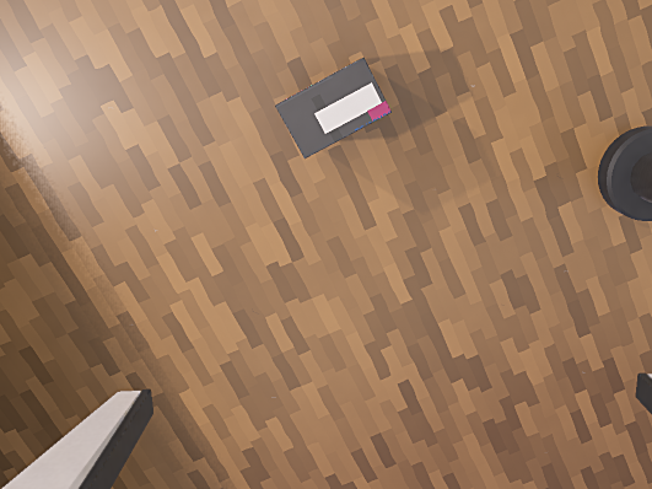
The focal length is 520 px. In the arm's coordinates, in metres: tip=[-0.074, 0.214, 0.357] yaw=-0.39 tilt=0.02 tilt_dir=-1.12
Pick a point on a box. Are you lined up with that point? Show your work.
Box: pixel (333, 108)
Spot straight below the gripper: (347, 143)
Offset right in the picture ≈ -0.012 m
Offset up in the picture ≈ 0.039 m
Picture right, in the arm's axes = (cos(yaw), sin(yaw)) = (cos(-0.39), sin(-0.39)) = (0.925, -0.380)
Picture up, in the arm's axes = (-sin(yaw), cos(yaw)) = (0.380, 0.925)
Move = offset right × picture right + offset up × picture up = -0.012 × (0.925, -0.380) + 0.039 × (0.380, 0.925) = (0.004, 0.041) m
Target = tip + move = (-0.074, 0.214) + (0.004, 0.041) = (-0.070, 0.255) m
Length of the move = √(0.004² + 0.041²) = 0.041 m
Lined up (within 0.02 m)? 0.041 ≥ 0.02, so no
